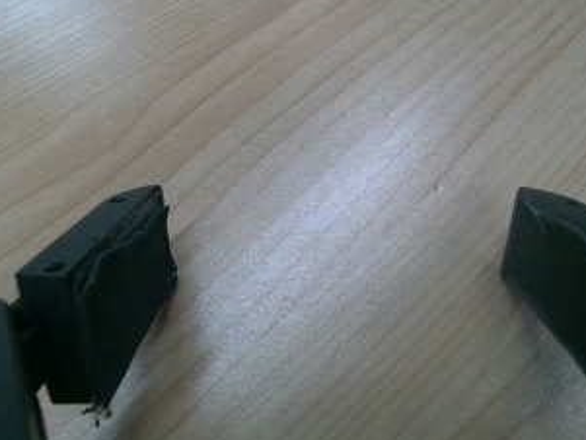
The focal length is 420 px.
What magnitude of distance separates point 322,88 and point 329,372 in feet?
0.263

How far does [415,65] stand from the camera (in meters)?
0.129

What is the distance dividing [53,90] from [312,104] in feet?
0.254

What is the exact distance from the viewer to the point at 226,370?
9.4 centimetres

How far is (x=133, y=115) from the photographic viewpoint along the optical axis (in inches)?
4.86

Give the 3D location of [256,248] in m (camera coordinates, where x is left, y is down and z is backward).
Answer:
(0.009, 0.007, -0.106)

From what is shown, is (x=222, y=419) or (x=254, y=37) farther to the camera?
(x=254, y=37)

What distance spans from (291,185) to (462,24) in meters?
0.082

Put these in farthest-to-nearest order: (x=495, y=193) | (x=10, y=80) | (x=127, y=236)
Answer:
(x=10, y=80) → (x=495, y=193) → (x=127, y=236)

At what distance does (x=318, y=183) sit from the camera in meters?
0.113

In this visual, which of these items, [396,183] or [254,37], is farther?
[254,37]

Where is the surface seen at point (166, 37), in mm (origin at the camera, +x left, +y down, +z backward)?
(40, -58, -136)

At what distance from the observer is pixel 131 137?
0.395 ft

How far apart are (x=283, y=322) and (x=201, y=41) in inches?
3.63

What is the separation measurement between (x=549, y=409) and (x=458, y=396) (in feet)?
0.065

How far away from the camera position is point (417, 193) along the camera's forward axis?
0.363 feet

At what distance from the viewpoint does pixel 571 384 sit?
90 mm

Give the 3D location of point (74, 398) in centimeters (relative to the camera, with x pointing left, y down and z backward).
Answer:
(3.4, 2.8, -6.7)

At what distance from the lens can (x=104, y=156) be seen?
118mm

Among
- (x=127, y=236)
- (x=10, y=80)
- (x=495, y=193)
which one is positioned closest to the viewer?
(x=127, y=236)

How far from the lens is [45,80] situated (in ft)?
0.425
